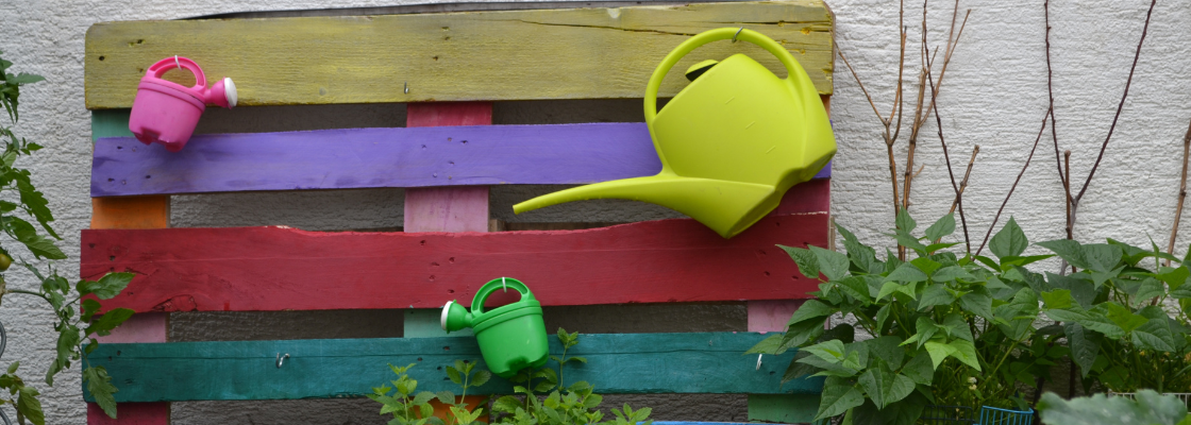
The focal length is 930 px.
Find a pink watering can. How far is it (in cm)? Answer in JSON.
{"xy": [175, 104], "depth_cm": 147.9}
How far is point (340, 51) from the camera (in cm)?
154.7
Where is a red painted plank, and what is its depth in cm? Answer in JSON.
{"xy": [446, 267], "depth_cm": 150.6}
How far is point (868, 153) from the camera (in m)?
1.602
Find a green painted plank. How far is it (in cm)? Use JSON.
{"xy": [372, 356], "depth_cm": 151.7}
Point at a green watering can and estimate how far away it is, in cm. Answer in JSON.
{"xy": [725, 138], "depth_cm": 138.4}
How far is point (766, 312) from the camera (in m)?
1.489
